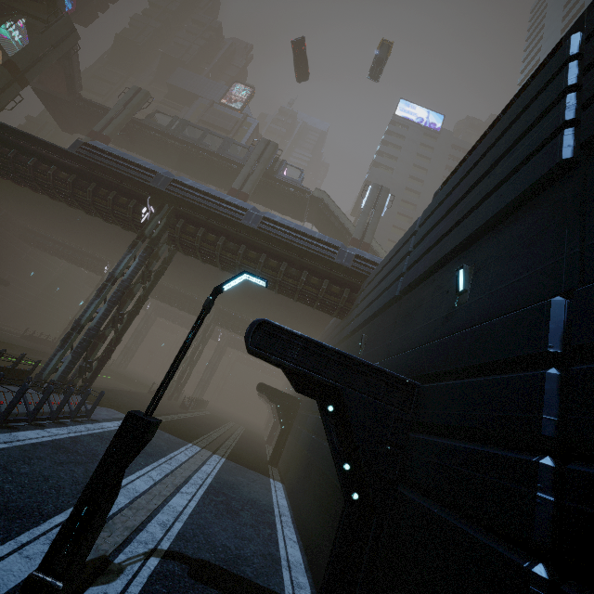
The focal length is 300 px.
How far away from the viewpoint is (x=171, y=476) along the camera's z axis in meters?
10.7

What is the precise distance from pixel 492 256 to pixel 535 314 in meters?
2.28

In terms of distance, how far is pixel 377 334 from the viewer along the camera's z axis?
11156 millimetres

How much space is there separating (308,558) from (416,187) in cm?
5721

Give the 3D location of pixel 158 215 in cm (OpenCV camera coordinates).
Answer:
(-850, -497, 1819)

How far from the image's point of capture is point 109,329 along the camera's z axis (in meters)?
18.1

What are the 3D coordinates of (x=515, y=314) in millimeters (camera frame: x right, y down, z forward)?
(3067, 241, 4168)

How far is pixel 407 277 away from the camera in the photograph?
9.61m

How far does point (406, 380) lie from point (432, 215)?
244 inches

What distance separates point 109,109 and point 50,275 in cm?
2551

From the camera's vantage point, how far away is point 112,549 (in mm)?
5617

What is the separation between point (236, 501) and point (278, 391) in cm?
1170

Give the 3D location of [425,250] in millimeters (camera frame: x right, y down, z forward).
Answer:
(3912, -1426, 9039)

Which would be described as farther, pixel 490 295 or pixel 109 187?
pixel 109 187

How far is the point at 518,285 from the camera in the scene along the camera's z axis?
4.69 metres

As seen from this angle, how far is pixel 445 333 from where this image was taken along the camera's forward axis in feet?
20.6

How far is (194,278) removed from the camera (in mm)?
30500

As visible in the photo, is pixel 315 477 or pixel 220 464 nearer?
pixel 315 477

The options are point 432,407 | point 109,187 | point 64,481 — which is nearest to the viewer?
point 432,407

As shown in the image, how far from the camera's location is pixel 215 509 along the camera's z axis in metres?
9.57

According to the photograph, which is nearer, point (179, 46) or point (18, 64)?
point (18, 64)

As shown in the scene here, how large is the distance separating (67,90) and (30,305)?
29.3 meters

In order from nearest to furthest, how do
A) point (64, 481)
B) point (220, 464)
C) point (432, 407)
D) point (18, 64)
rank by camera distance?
point (432, 407), point (64, 481), point (220, 464), point (18, 64)
